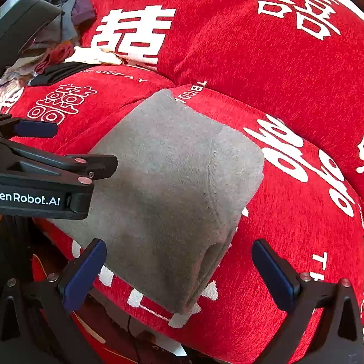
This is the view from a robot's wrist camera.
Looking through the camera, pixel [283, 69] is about 12 inches away.
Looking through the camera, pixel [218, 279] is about 7 inches away.
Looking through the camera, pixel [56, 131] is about 6 inches away.
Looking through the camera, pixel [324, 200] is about 10 inches away.
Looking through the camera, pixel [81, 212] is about 3 inches away.
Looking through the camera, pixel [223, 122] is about 14 inches away.
